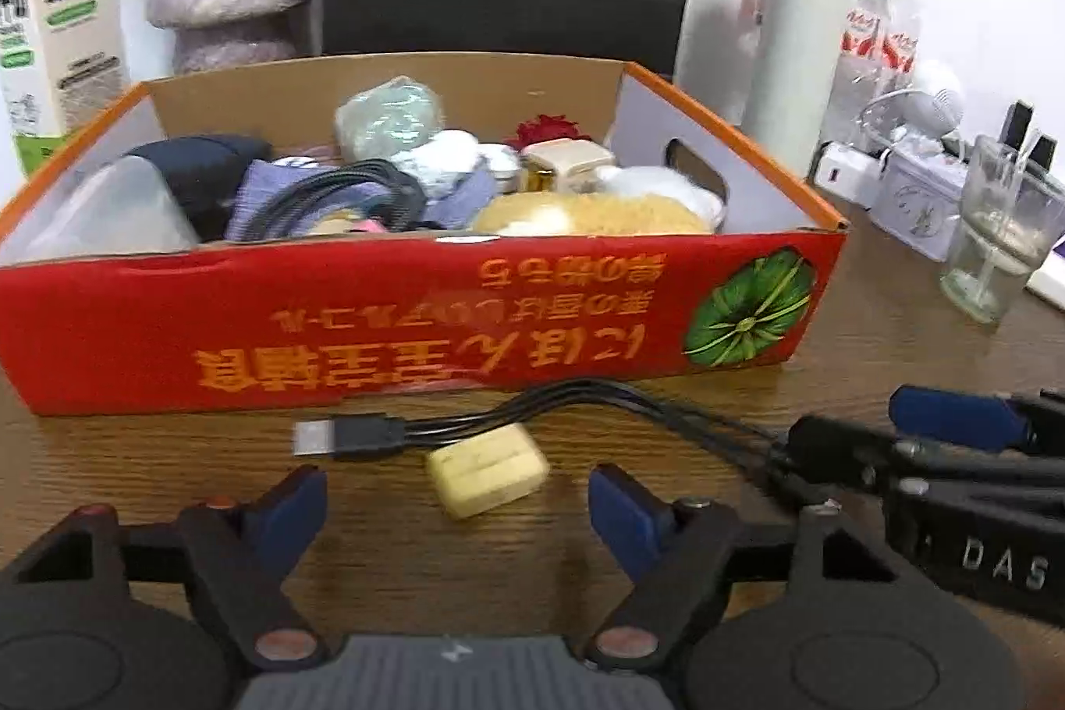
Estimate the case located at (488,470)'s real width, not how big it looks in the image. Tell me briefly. Best guess: 23mm.
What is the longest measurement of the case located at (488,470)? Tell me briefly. I make the case located at (488,470) about 34mm.
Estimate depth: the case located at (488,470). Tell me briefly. 170mm, roughly.
